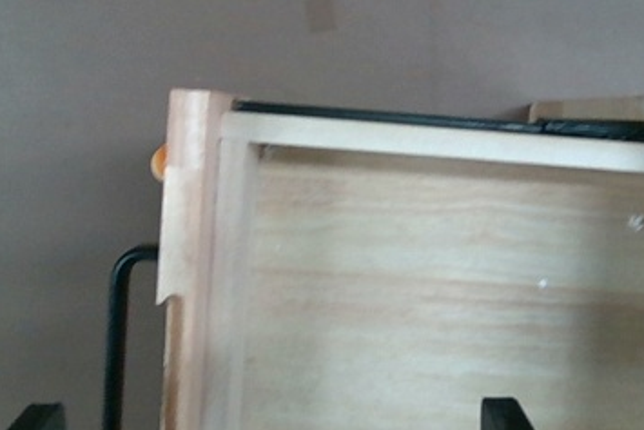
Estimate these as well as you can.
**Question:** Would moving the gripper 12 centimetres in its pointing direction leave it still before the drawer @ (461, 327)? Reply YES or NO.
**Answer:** YES

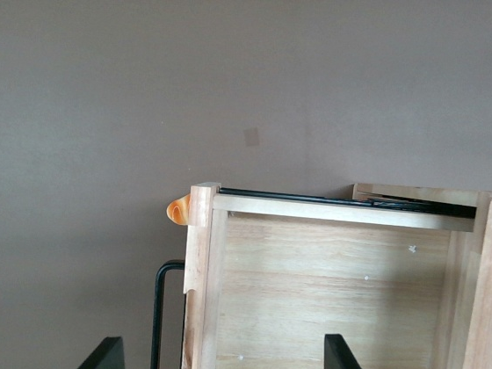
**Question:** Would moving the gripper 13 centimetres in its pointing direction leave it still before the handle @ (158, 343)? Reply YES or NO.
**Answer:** YES

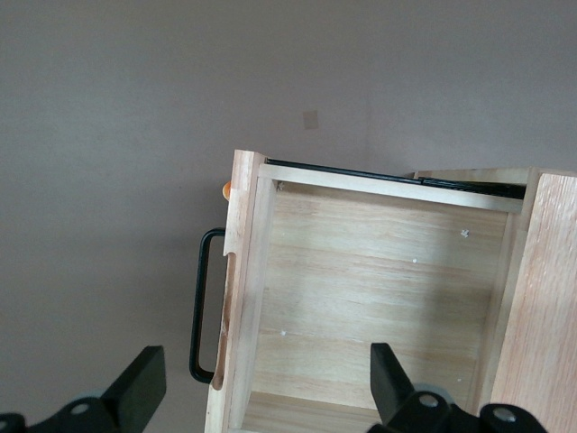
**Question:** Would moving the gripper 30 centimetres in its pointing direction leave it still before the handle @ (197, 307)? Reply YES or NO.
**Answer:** NO

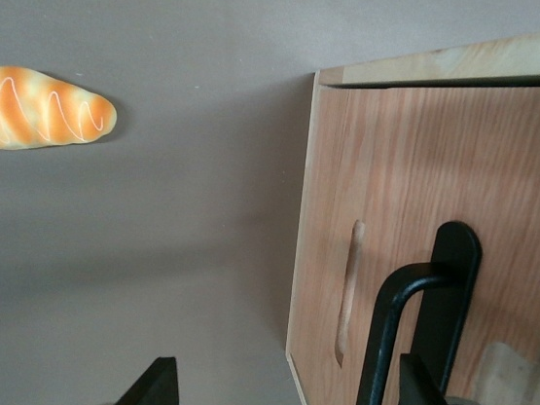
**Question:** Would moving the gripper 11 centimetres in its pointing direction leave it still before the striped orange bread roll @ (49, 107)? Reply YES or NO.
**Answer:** YES

